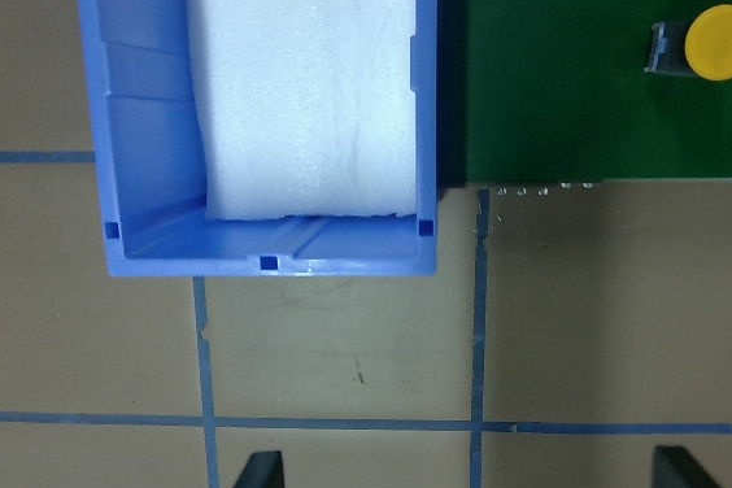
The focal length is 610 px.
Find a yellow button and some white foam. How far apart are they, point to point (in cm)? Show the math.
Yellow button: at (722, 38), depth ≈ 33.2 cm
White foam: at (301, 18), depth ≈ 44.0 cm
Gap across the image ≈ 25.7 cm
Depth gap = 44.0 - 33.2 = 10.8 cm
Total distance = √(gap across the image² + depth gap²) = √(25.7² + 10.8²) = 27.9 cm
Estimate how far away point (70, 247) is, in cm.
52.1
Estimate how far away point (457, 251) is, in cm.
50.9
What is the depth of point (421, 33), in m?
0.344
